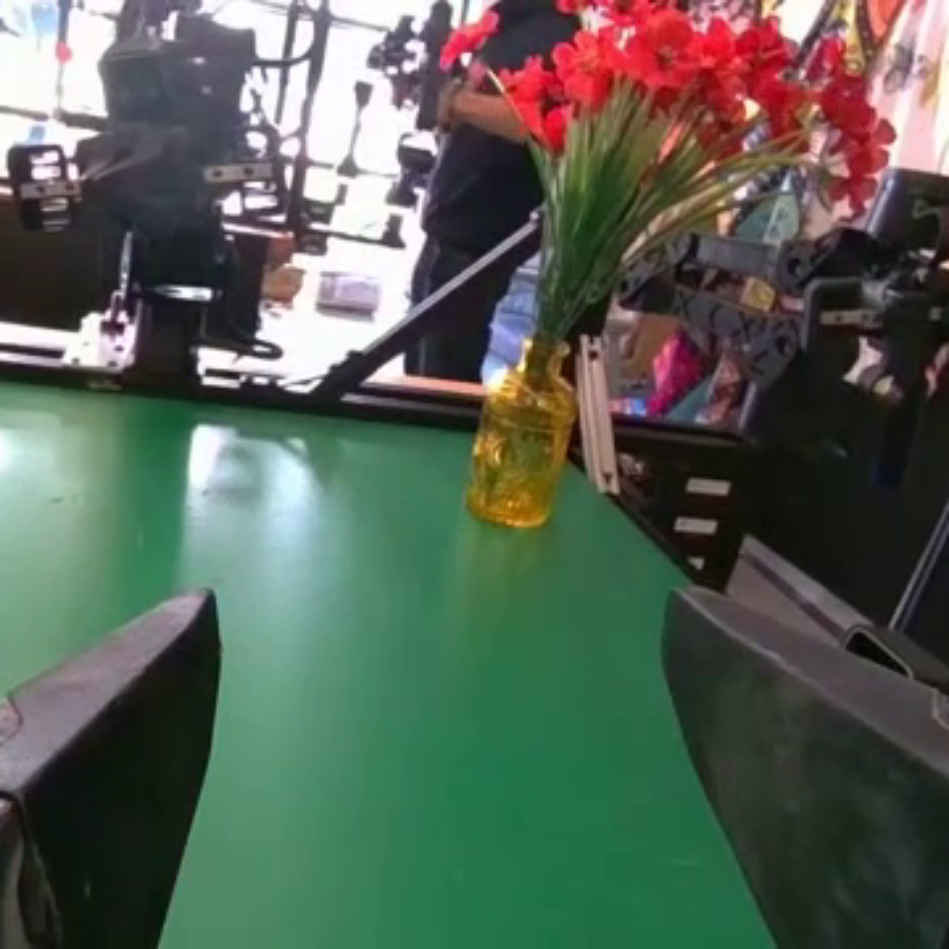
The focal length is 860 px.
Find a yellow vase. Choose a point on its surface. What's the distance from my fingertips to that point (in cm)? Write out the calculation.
Where the fingertips would meet: pixel (443, 631), depth ~ 11.0 cm
Yellow vase: pixel (528, 417), depth ~ 59.2 cm
Forward = object depth - fingertip depth = 59.2 - 11.0 = 48.2 cm
Right of the fingertips ~ 10.3 cm
Down from the fingertips ~ -6.4 cm
Distance = sqrt(forward**2 + right**2 + down**2) = sqrt(48.2**2 + 10.3**2 + (-6.4)**2) = 49.7 cm
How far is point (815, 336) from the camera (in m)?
0.81
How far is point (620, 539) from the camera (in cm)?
61.6
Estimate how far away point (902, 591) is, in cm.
239.9
